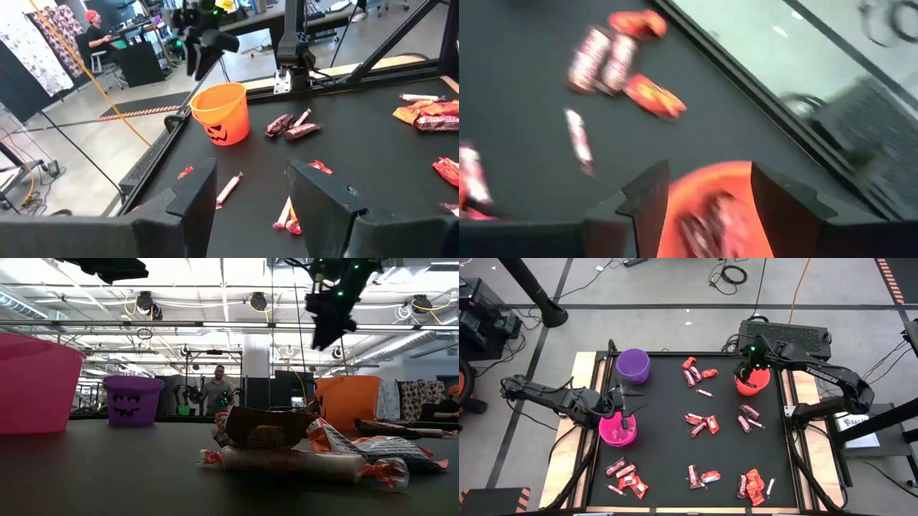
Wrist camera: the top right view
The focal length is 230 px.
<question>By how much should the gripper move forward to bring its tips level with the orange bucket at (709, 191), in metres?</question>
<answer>It's 0.128 metres.</answer>
